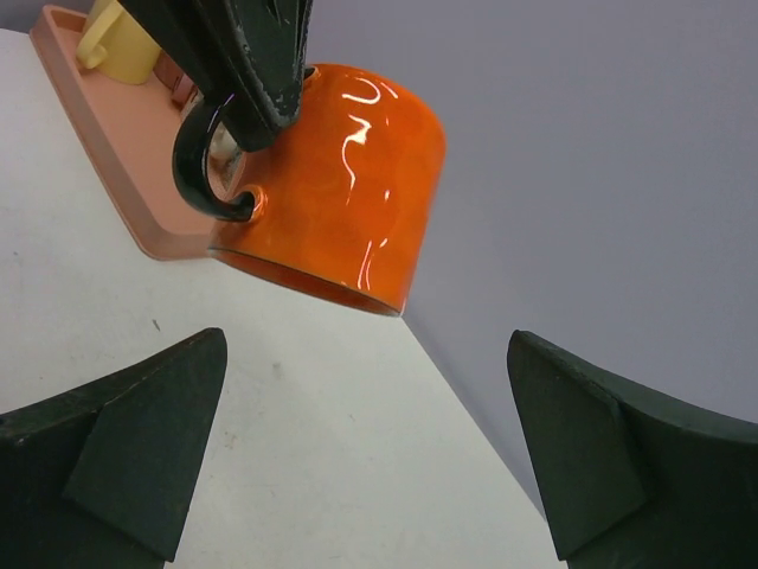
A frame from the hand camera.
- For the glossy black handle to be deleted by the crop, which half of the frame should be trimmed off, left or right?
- Left.
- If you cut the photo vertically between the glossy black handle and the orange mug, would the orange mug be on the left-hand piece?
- No.
